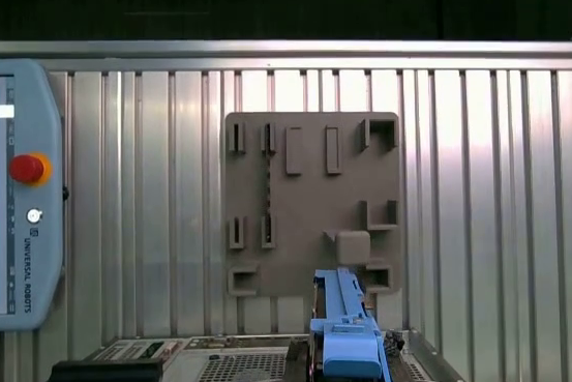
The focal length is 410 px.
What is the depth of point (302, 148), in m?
0.480
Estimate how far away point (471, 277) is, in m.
0.502
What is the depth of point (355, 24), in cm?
131.8
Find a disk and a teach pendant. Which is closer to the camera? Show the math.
Disk: at (347, 346), depth ≈ 13.4 cm
Teach pendant: at (21, 197), depth ≈ 43.6 cm
Comparison: 13.4 < 43.6
Closer: disk
